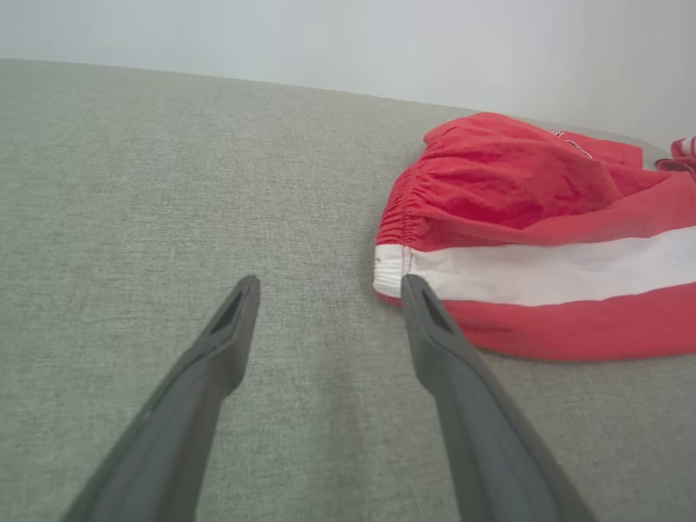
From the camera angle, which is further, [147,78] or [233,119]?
[147,78]

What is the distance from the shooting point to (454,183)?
0.581 feet

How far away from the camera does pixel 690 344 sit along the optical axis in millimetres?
212

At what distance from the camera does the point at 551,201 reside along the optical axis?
0.632 ft

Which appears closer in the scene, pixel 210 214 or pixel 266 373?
pixel 266 373

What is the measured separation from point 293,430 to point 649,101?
95.8 centimetres

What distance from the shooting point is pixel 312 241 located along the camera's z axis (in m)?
0.19

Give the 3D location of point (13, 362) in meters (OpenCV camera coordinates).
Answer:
(-0.127, 0.038, 0.119)

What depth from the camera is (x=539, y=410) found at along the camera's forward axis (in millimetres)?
165

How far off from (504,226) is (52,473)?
0.21 meters

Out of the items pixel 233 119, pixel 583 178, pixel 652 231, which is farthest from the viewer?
pixel 233 119

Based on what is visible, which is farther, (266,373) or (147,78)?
(147,78)

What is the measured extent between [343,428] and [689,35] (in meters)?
0.95

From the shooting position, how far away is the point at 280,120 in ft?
0.95

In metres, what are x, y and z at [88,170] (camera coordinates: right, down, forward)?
(-0.151, -0.053, 0.193)

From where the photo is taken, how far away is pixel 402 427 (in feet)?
0.47

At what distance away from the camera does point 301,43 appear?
541 millimetres

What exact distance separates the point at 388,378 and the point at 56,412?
0.13 metres

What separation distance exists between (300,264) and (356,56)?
0.51 metres

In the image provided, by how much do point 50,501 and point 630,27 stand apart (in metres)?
0.93

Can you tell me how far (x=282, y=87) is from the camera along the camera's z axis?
14.25 inches

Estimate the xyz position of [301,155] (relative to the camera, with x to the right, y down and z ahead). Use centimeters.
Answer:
(-3.3, -7.5, 25.1)

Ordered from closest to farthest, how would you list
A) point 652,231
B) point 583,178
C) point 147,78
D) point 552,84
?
point 583,178
point 652,231
point 147,78
point 552,84
